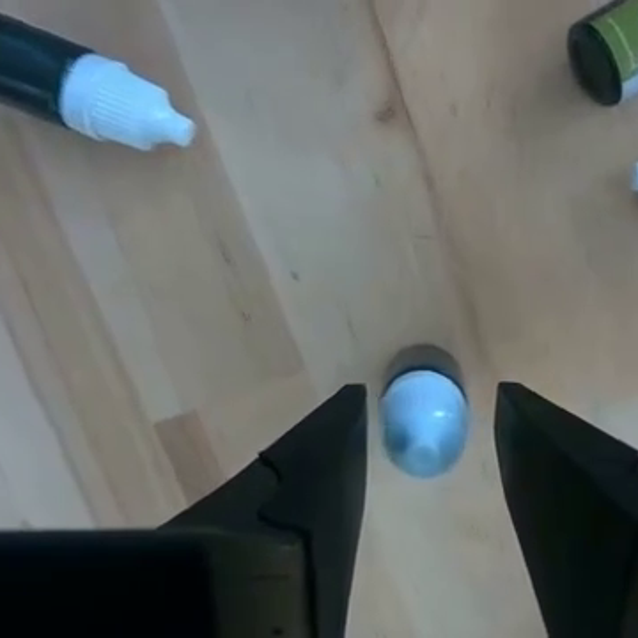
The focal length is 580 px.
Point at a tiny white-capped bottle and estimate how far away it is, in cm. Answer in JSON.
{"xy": [31, 70], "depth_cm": 11.9}
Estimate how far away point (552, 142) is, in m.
0.131
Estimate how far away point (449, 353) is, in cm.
14.0
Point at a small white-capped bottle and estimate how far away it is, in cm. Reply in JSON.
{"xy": [424, 410], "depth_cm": 10.3}
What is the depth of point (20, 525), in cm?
15.5
